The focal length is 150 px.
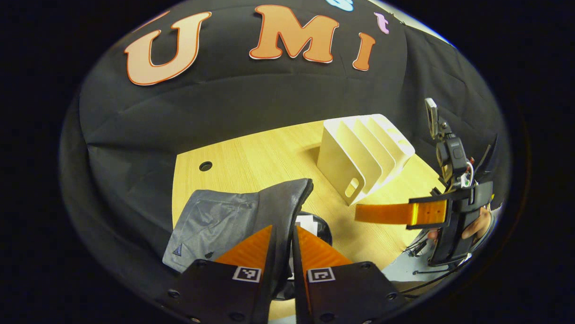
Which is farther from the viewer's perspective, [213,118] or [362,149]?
[213,118]

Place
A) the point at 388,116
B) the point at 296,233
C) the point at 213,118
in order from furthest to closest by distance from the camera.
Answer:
the point at 388,116 → the point at 213,118 → the point at 296,233

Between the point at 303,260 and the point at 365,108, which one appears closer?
the point at 303,260

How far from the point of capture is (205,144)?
619mm

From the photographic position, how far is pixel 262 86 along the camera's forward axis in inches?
20.74

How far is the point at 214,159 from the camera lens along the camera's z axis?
0.584 meters

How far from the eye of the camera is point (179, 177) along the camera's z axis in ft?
1.636

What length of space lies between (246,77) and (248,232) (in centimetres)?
57.9

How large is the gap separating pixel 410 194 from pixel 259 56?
854mm

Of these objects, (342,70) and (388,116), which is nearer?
(342,70)

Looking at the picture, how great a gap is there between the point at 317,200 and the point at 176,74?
0.686 m

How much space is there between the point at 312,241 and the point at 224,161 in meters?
0.558

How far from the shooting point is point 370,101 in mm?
850

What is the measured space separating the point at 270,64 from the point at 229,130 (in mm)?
366

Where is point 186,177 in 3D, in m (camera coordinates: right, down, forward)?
(-0.401, 0.068, 0.502)

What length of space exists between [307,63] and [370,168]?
1.733 feet

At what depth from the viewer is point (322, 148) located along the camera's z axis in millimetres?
515

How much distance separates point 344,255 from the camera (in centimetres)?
32.5

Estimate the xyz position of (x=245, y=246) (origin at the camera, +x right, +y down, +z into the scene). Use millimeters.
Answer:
(-30, 70, 91)

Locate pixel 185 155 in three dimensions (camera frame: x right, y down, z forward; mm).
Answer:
(-476, -39, 592)

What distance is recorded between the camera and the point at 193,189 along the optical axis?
46.6 centimetres

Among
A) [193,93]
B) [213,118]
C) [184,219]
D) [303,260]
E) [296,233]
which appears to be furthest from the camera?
[213,118]

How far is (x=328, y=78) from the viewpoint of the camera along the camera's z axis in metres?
0.604
